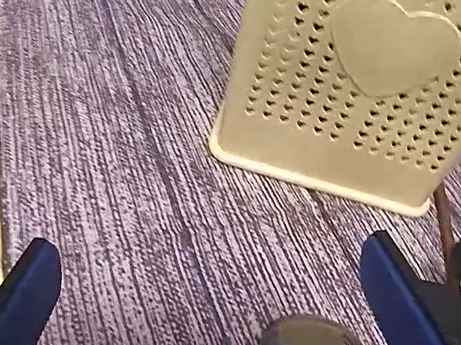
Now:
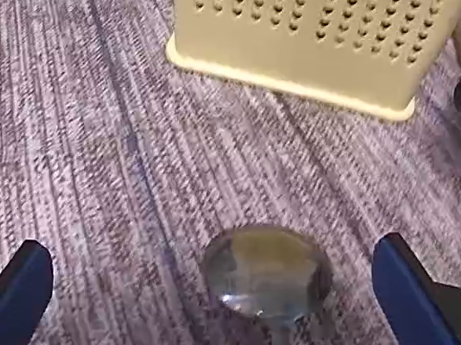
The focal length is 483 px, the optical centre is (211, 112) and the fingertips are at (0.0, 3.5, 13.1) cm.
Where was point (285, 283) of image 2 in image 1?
out of view
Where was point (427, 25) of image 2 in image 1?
[452, 139]
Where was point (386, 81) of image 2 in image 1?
[409, 183]
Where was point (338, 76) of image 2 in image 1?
[367, 177]
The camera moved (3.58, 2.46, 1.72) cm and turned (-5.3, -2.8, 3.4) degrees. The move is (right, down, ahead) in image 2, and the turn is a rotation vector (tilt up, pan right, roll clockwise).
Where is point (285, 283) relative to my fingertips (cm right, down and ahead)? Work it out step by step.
Match in image 1: out of view, so can't triangulate
Depth by eye ~ 16.3 cm
Right of the camera ~ 2.6 cm
Down from the camera ~ 6.1 cm
From the fingertips = (right, down, depth) - fingertips = (2.6, 6.1, 16.3) - (0.0, 3.5, 13.1) = (2.6, 2.6, 3.2) cm
Between the fingers? no
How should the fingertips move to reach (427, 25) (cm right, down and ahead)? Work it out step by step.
Match in image 1: (452, 139)
Lens distortion: too large to triangulate
Depth by eye ~ 19.9 cm
Right of the camera ~ 9.7 cm
Down from the camera ~ -3.9 cm
From the fingertips = (right, down, depth) - fingertips = (9.7, -3.9, 19.9) - (0.0, 3.5, 13.1) = (9.7, -7.4, 6.8) cm
Between the fingers? no
